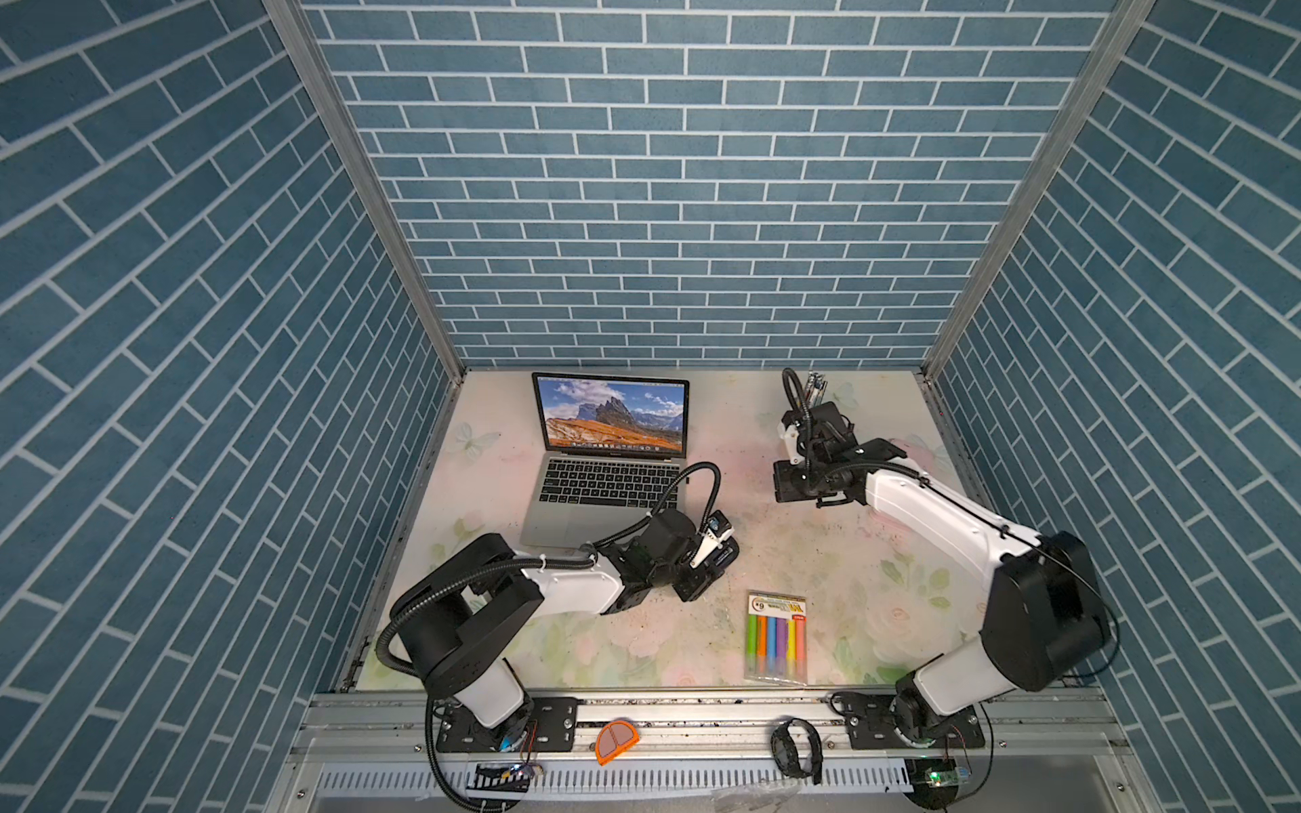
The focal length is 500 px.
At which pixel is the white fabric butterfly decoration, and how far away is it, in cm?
(462, 431), 111.5 cm
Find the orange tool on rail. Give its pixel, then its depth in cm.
(615, 739), 71.3 cm
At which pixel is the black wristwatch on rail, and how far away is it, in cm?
(785, 751), 69.3 cm
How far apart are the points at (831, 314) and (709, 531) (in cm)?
63.3
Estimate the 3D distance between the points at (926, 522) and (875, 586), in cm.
41.1
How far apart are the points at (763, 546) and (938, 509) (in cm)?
44.7
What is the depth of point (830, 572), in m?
0.918
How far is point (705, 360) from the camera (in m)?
1.262
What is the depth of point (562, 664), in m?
0.812
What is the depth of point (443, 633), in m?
0.450
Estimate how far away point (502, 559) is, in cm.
51.0
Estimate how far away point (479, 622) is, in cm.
45.2
